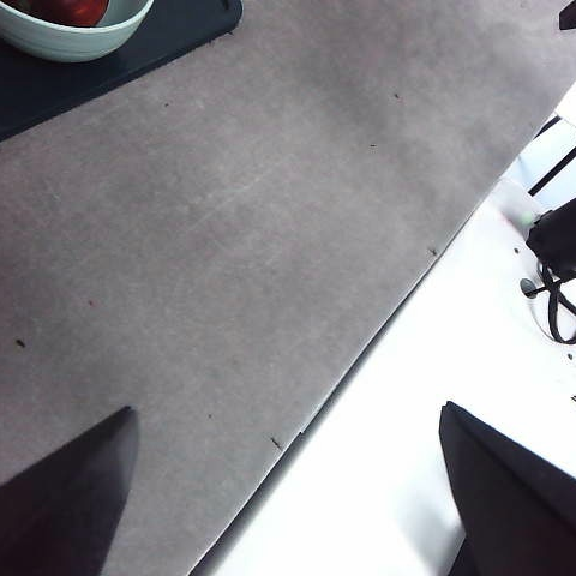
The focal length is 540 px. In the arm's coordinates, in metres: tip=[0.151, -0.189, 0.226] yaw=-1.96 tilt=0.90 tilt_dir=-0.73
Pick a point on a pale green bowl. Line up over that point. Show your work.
Pale green bowl: pixel (48, 41)
Where the gripper would land: (145, 508)
Gap right in the image ≈ -0.094 m
Gap up in the image ≈ 0.247 m
Image right, in the arm's axes = (cos(yaw), sin(yaw)) = (cos(-1.96), sin(-1.96)) = (-0.379, -0.925)
Image up, in the arm's axes = (-sin(yaw), cos(yaw)) = (0.925, -0.379)
Move = gap right · image right + gap up · image up = -0.094 · (-0.379, -0.925) + 0.247 · (0.925, -0.379) = (0.264, -0.007) m
New position = tip + move = (0.151, -0.189) + (0.264, -0.007) = (0.415, -0.196) m
Length of the move = √(0.264² + (-0.007)²) = 0.264 m
Lined up already (within 0.02 m)? 0.264 ≥ 0.02, so no
